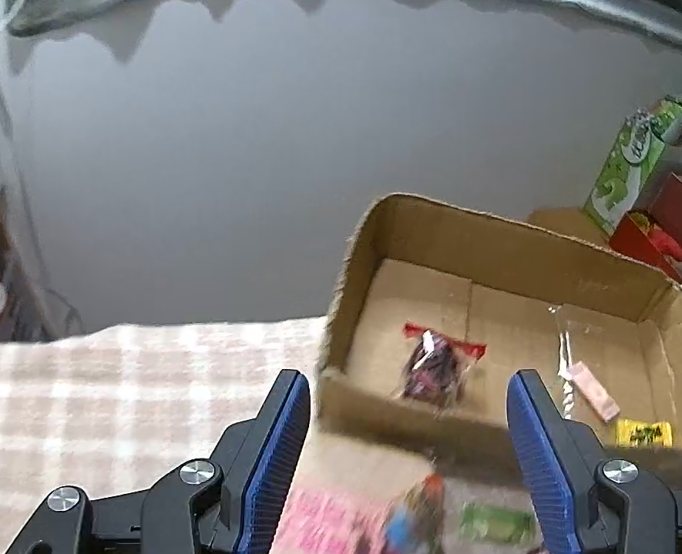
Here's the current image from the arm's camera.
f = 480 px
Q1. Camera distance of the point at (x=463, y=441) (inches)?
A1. Roughly 9.4 inches.

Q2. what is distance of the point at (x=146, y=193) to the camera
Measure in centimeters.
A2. The point at (x=146, y=193) sits about 67.9 centimeters away.

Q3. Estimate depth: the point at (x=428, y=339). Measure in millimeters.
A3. It's roughly 283 millimeters from the lens.

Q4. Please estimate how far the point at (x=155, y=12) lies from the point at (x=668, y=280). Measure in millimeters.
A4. Looks like 630 millimeters.

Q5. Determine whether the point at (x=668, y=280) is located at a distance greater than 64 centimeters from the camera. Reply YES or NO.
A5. NO

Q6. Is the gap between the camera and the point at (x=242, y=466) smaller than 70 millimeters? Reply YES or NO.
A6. NO

